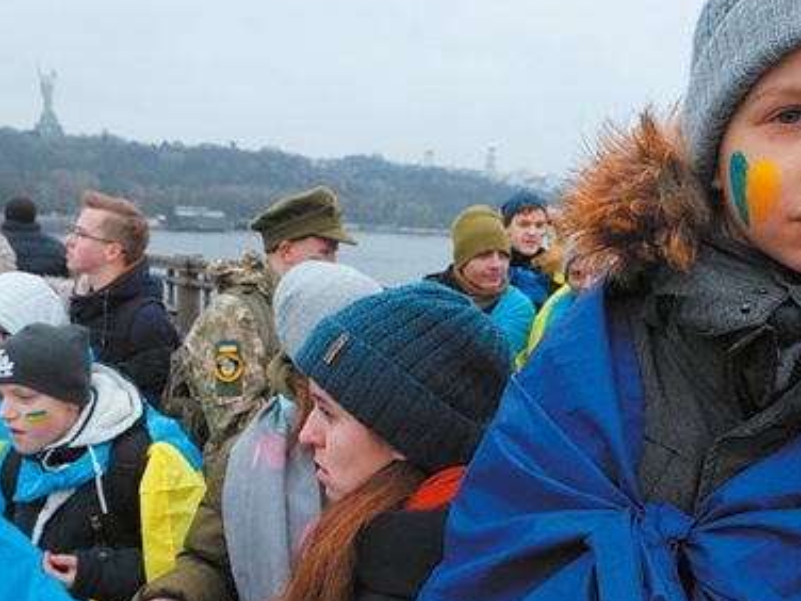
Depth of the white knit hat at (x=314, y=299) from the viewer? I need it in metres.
1.61 meters
